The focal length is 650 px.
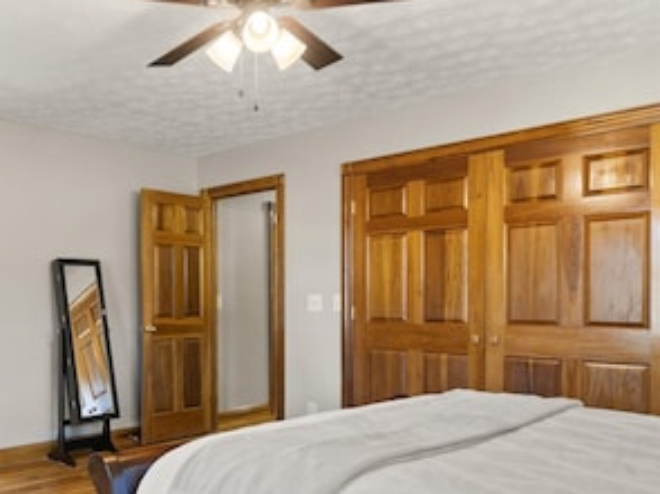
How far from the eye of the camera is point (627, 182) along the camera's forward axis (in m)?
3.91

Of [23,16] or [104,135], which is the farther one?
[104,135]

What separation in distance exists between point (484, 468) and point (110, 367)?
12.6 ft

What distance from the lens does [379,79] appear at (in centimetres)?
402

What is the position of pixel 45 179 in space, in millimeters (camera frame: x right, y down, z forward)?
(-2129, -512, 4588)

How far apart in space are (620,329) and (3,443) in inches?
155

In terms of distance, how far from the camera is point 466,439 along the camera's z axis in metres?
1.87

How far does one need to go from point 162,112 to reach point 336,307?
6.08 feet

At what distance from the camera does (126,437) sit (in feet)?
16.4

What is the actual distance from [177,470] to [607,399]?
2.95 m

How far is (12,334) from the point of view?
14.0 feet

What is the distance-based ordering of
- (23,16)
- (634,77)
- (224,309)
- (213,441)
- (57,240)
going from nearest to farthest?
(213,441) < (23,16) < (634,77) < (57,240) < (224,309)

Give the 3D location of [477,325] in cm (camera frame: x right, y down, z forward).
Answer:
(87, 50, 426)

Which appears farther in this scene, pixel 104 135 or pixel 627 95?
pixel 104 135

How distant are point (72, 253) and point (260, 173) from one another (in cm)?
164

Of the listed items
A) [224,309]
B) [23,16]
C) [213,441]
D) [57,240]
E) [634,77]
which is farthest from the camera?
[224,309]

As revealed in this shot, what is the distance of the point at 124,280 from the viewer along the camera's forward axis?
509 cm

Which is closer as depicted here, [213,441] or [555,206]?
[213,441]

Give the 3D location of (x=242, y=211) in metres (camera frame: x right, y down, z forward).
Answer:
(-0.90, -0.35, 6.46)

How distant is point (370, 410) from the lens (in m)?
2.22

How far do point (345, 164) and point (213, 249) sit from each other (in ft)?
4.85

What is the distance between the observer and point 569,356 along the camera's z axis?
396cm

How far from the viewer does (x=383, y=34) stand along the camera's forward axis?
3.38 m
